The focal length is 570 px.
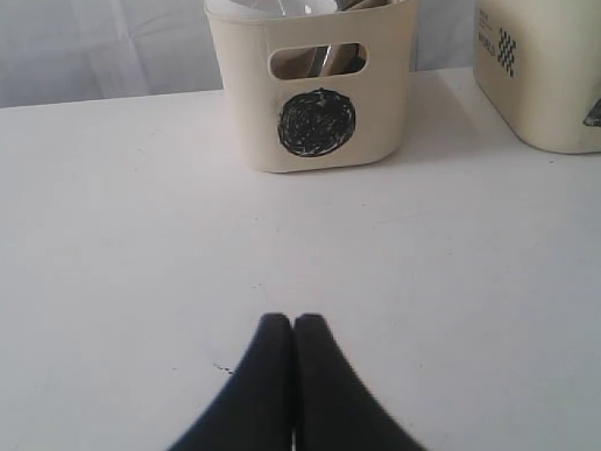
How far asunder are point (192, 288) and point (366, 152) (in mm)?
224

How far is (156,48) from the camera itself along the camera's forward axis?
81.0 centimetres

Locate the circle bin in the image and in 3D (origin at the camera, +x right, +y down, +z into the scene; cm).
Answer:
(316, 78), at (1.4, -13.3, 51.6)

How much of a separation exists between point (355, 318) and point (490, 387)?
0.10 metres

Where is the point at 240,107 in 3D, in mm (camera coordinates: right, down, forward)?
(-57, -111, 535)

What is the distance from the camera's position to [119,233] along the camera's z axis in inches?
19.82

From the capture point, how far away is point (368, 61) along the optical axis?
51.2 cm

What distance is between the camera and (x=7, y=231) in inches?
20.39

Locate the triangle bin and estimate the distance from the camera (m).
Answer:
(567,53), 0.507 m

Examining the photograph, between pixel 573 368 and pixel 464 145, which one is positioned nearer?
pixel 573 368

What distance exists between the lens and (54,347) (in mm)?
391

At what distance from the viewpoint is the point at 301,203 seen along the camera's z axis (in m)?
0.53

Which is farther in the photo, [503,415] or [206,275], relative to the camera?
[206,275]

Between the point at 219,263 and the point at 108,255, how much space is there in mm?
97

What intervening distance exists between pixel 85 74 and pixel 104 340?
1.849 ft

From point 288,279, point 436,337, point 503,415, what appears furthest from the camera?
point 288,279

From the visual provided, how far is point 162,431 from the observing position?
0.33 meters

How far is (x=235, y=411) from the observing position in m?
0.08

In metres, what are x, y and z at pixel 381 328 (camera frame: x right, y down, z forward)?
(0.054, 0.068, 0.388)
